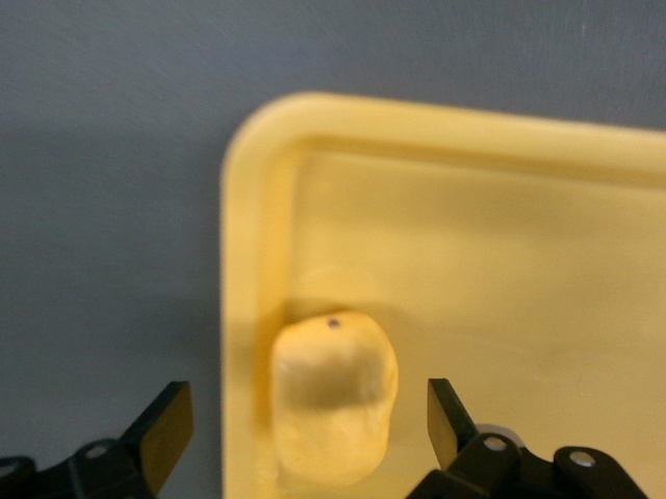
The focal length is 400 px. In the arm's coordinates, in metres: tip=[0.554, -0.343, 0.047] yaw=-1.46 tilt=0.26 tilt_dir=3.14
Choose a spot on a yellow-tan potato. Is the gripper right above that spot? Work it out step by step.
Yellow-tan potato: pixel (334, 400)
Going straight down, the gripper lands at: (314, 379)
Gap right in the image ≈ 0.009 m
Gap up in the image ≈ -0.009 m
Image right, in the arm's axes = (cos(yaw), sin(yaw)) = (cos(-1.46), sin(-1.46)) = (0.111, -0.994)
Image up, in the arm's axes = (-sin(yaw), cos(yaw)) = (0.994, 0.111)
Move = gap right × image right + gap up × image up = 0.009 × (0.111, -0.994) + (-0.009) × (0.994, 0.111) = (-0.008, -0.010) m
Goal = tip + move = (0.554, -0.343) + (-0.008, -0.010) = (0.546, -0.353) m
Length of the move = √((-0.008)² + (-0.010)²) = 0.013 m
Lined up (within 0.02 m)? 0.013 < 0.02, so yes
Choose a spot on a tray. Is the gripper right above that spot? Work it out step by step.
Tray: pixel (501, 260)
Going straight down, the gripper lands at: (314, 379)
Gap right in the image ≈ 0.090 m
Gap up in the image ≈ 0.043 m
Image right, in the arm's axes = (cos(yaw), sin(yaw)) = (cos(-1.46), sin(-1.46)) = (0.111, -0.994)
Image up, in the arm's axes = (-sin(yaw), cos(yaw)) = (0.994, 0.111)
Move = gap right × image right + gap up × image up = 0.090 × (0.111, -0.994) + 0.043 × (0.994, 0.111) = (0.053, -0.085) m
Goal = tip + move = (0.554, -0.343) + (0.053, -0.085) = (0.607, -0.428) m
Length of the move = √(0.053² + (-0.085)²) = 0.100 m
Lined up (within 0.02 m)? 0.100 ≥ 0.02, so no
